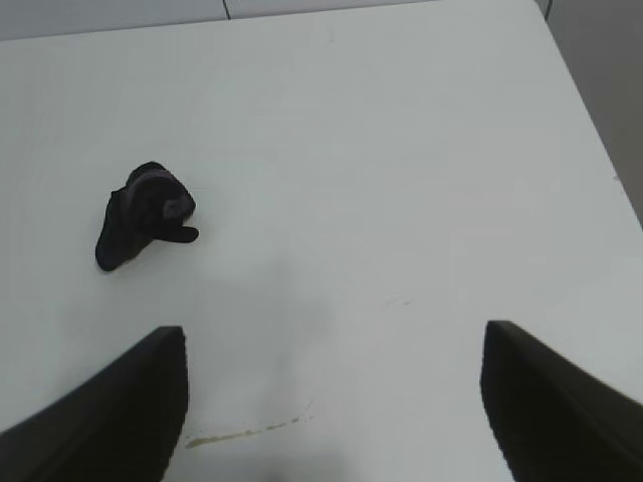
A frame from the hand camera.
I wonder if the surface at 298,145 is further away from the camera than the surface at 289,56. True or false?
False
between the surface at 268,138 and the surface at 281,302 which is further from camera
The surface at 268,138
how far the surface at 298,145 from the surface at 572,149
Roughly 241mm
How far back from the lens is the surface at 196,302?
Roughly 380mm
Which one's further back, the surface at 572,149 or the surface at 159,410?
The surface at 572,149
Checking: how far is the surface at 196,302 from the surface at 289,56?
Roughly 302mm
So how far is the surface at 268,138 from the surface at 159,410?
Roughly 397mm
